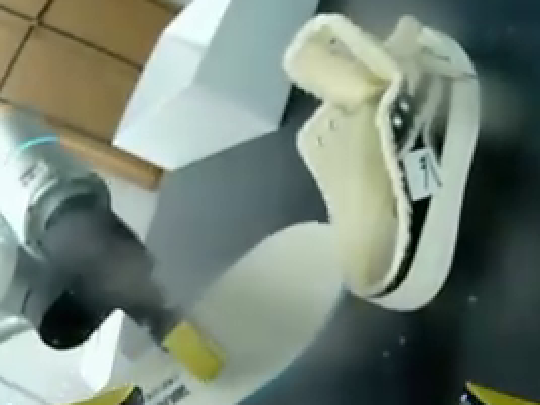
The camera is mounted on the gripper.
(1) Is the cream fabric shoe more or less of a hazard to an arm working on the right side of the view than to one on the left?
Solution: more
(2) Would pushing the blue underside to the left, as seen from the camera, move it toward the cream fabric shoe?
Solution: no
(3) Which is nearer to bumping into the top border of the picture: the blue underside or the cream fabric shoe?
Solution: the cream fabric shoe
